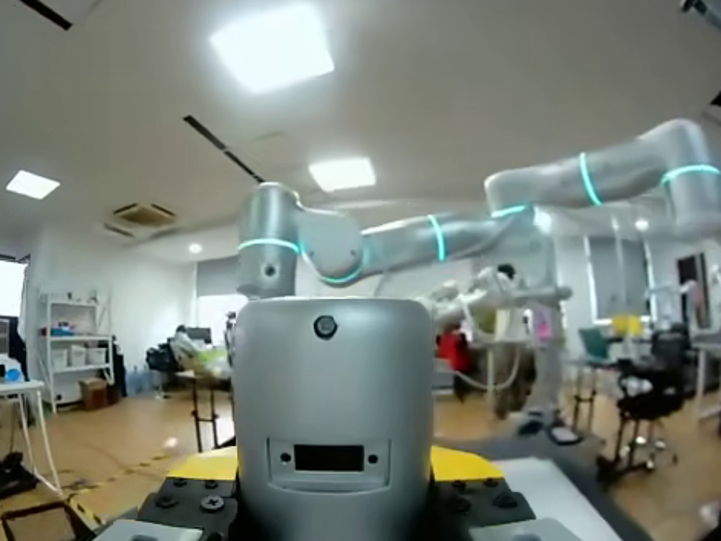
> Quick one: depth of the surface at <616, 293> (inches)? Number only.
157.7
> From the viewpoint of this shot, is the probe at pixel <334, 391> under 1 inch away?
no
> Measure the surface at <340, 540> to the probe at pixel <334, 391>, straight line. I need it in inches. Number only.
1.5
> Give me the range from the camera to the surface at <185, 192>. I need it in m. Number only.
3.276
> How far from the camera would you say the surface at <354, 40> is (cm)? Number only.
163.0
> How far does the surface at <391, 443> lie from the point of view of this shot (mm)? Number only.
65
